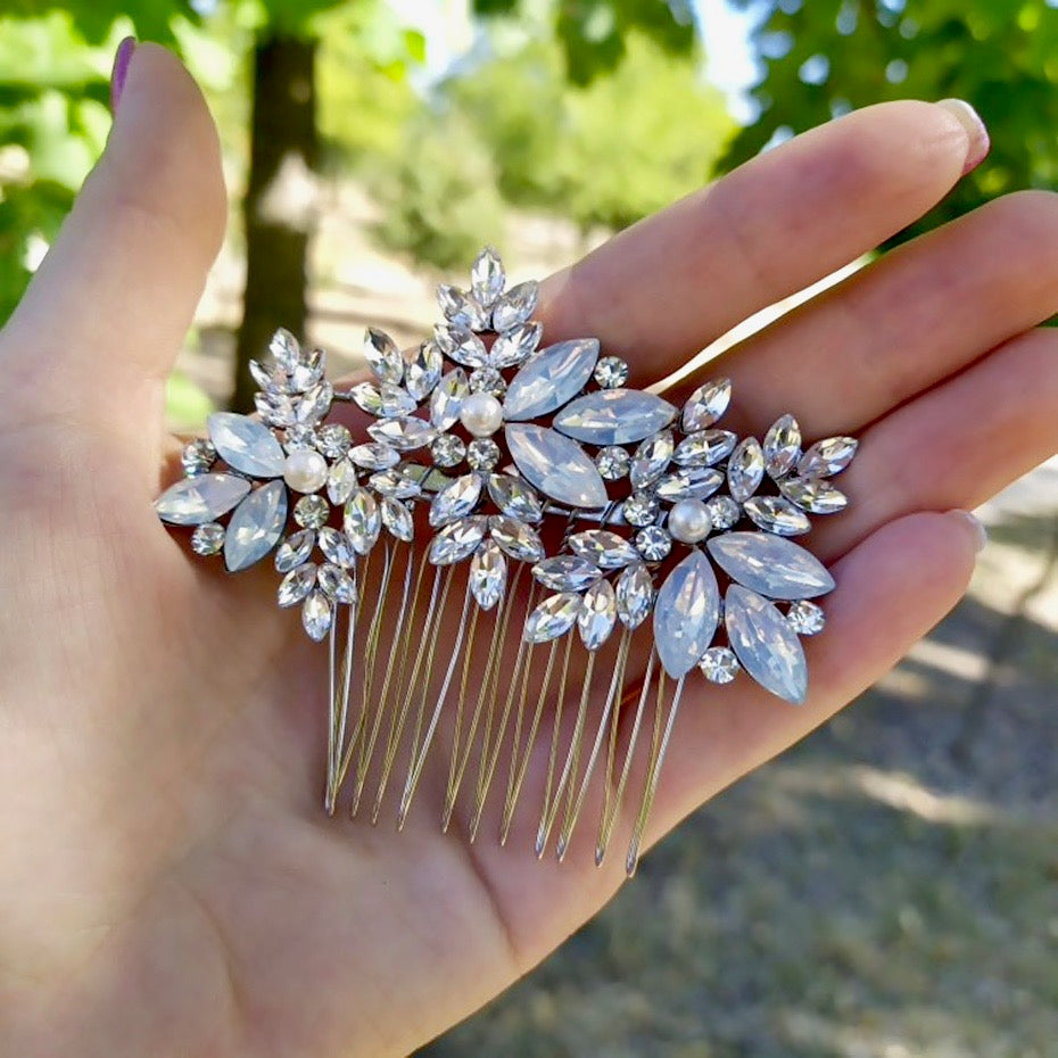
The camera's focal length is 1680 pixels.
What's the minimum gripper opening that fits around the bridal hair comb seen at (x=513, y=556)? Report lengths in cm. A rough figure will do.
About 8 cm
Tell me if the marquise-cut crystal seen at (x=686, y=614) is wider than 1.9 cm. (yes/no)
No
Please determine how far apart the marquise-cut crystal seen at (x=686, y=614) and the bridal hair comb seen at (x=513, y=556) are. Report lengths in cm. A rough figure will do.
About 2 cm
